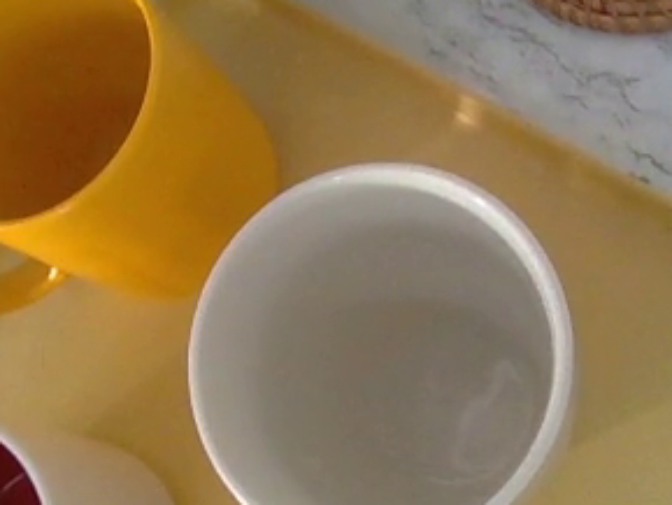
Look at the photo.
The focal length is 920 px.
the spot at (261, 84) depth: 0.33 m
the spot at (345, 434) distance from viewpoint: 0.26 m
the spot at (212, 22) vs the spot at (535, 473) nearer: the spot at (535, 473)
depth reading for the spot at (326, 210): 0.21 m
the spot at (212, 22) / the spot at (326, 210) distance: 0.17 m
